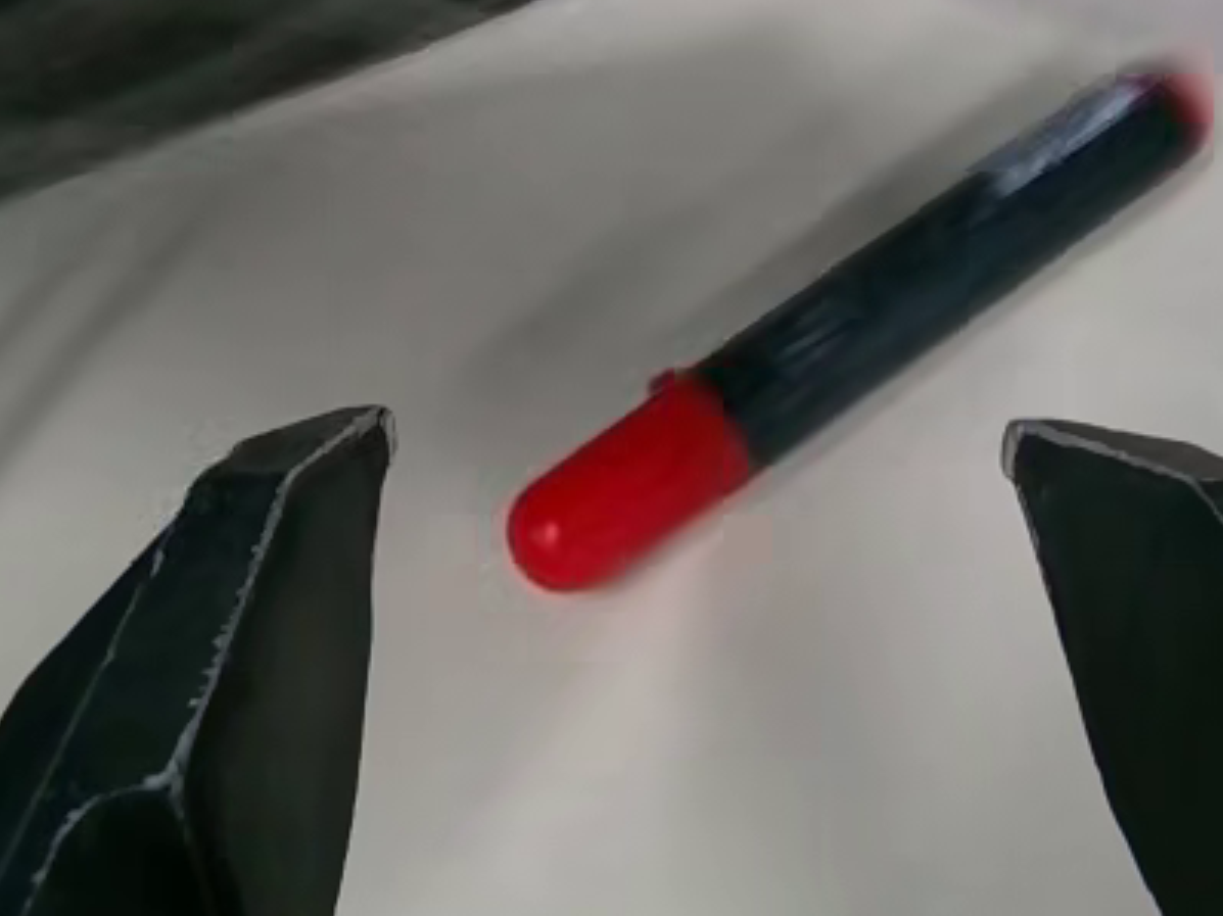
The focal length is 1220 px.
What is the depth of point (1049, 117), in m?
0.230
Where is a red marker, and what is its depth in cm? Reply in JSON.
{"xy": [724, 418], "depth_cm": 19.5}
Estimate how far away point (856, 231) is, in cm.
22.6
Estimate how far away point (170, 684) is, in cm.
6.2
